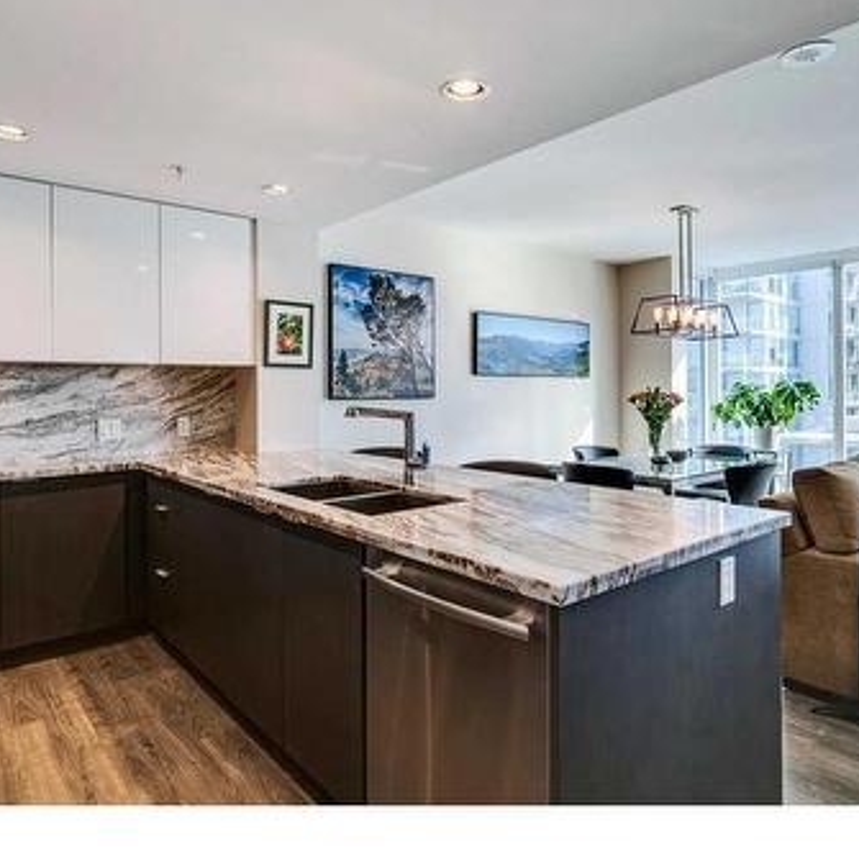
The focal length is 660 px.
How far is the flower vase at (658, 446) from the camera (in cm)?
427.7
